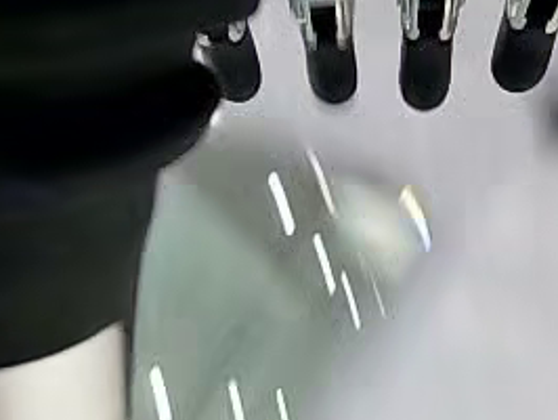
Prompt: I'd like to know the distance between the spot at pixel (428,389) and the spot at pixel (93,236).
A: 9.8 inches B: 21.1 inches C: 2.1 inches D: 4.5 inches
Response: B

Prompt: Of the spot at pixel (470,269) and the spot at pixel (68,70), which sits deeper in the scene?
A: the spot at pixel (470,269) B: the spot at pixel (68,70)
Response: A

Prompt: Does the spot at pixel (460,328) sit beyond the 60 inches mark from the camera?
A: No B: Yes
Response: A

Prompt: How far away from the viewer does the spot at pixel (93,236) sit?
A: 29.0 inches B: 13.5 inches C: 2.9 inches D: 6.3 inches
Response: C

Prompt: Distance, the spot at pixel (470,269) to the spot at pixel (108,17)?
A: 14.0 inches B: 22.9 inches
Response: B

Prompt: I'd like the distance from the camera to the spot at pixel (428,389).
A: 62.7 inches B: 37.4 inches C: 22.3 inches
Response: C

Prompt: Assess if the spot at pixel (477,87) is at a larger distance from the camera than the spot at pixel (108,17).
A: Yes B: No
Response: A

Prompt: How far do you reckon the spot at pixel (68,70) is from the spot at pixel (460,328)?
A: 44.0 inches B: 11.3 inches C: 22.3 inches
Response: C

